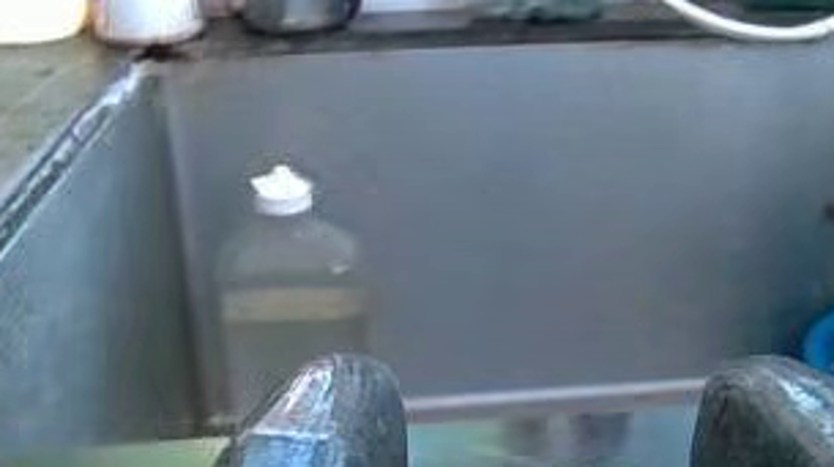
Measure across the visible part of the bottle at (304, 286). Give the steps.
Real span ~ 7.4 cm
Opposite edges: (219, 294), (361, 282)
Apparent span = sqrt((361 - 219)**2 + (294 - 282)**2) = 143 px
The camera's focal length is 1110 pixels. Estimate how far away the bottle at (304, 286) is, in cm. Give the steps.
Depth = focal length * real span / apparent span = 1110 * 7.4 / 143 = 57.4 cm
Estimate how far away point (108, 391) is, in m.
0.423
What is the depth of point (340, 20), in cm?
58.8
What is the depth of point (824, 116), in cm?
61.8
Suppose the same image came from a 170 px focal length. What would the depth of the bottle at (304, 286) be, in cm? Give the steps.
Depth = focal length * real span / apparent span = 170 * 7.4 / 143 = 8.8 cm
